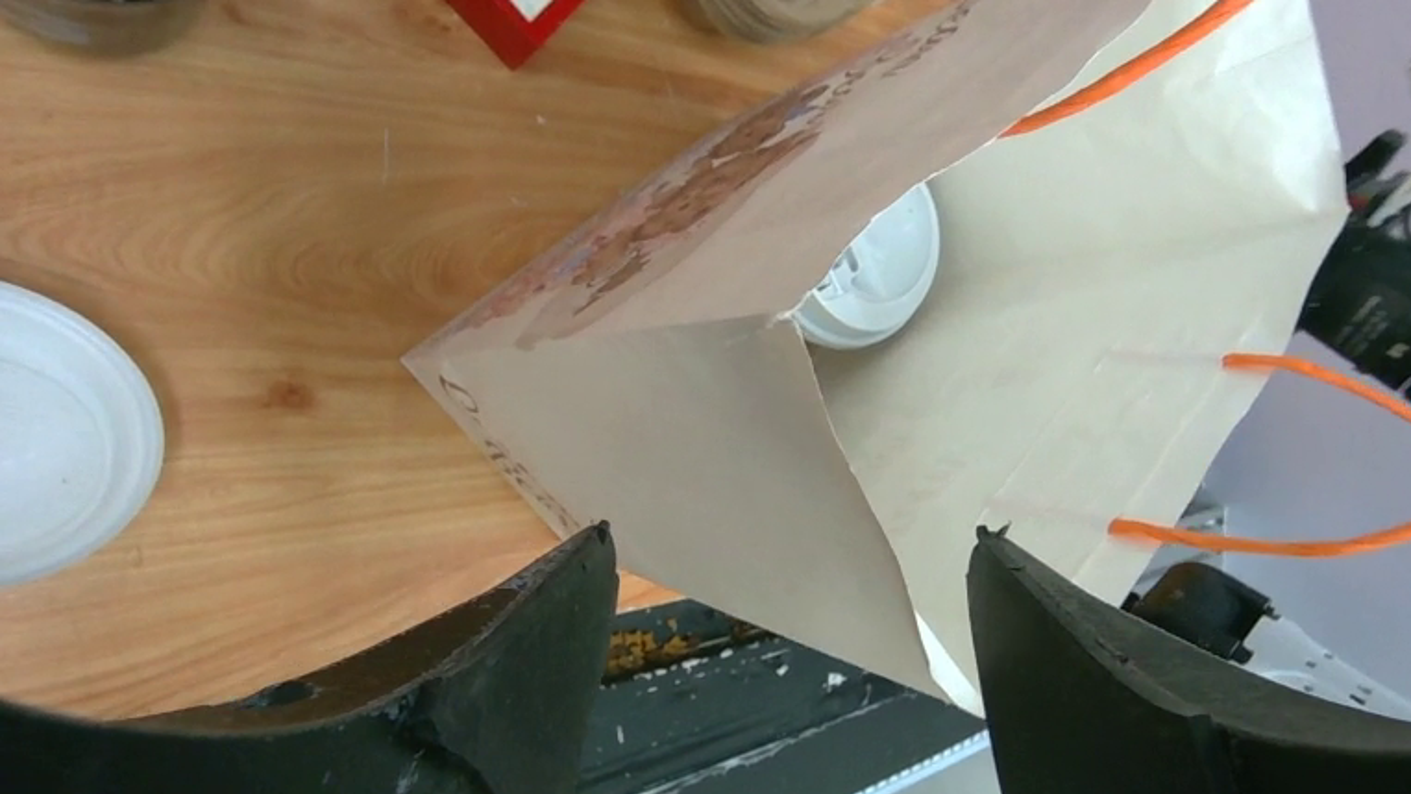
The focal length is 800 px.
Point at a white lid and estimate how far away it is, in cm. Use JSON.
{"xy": [78, 406], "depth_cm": 24.5}
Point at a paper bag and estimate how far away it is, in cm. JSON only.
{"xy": [792, 471], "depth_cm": 15.7}
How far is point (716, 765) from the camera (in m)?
0.441
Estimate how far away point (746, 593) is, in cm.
22.7
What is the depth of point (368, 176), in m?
0.321
